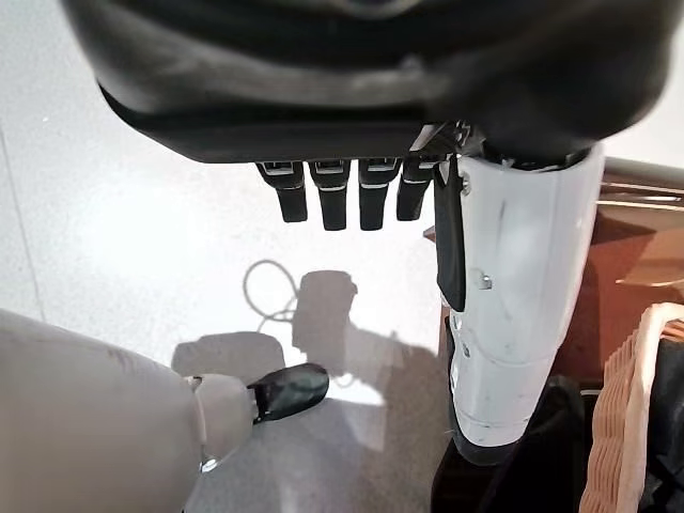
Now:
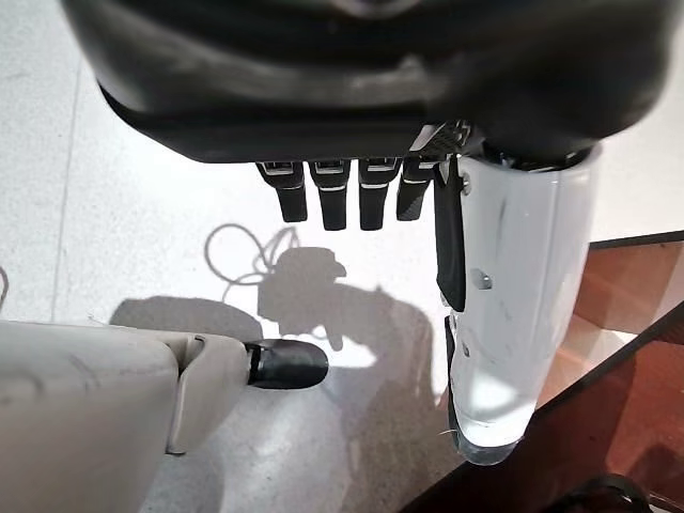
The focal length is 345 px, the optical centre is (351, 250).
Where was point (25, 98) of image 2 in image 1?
out of view
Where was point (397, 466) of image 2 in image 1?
[420, 439]
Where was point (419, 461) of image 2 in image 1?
[438, 427]
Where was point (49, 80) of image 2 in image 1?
out of view
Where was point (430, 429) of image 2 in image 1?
[438, 396]
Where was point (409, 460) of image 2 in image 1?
[429, 429]
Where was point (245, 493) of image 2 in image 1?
out of view
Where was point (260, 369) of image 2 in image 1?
[269, 402]
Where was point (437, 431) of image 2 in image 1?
[445, 395]
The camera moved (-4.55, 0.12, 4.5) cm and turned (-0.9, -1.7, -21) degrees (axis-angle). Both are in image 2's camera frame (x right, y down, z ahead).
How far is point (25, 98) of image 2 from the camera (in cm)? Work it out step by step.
Same point in image 1: out of view, so can't triangulate
Depth ~ 43.2 cm
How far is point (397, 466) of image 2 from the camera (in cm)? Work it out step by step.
Same point in image 1: (420, 439)
Lens distortion: small
With the camera's turn undone = (420, 439) rotated by (0.9, 1.7, 21) degrees = (359, 447)
Parallax in x = 359 - 397 = -38 px
Pixels from centre = 359 - 351 = 8 px
Depth = (focal length * move right - pixels from centre * move ahead) / parallax = (345 * (-4.55) - 8 * 4.5) / (-38) = (-1569.75 - 36) / (-38) = -1605.75 / (-38) = 42.3 cm
